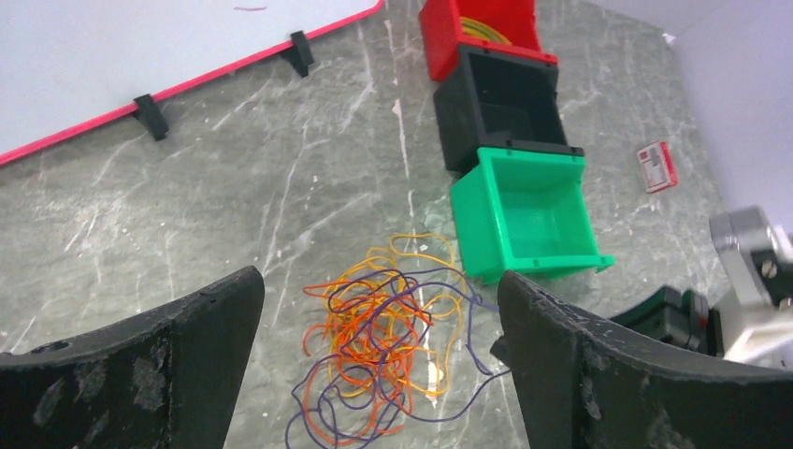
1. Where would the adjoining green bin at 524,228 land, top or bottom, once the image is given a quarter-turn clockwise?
bottom
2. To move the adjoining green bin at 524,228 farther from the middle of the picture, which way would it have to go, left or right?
right
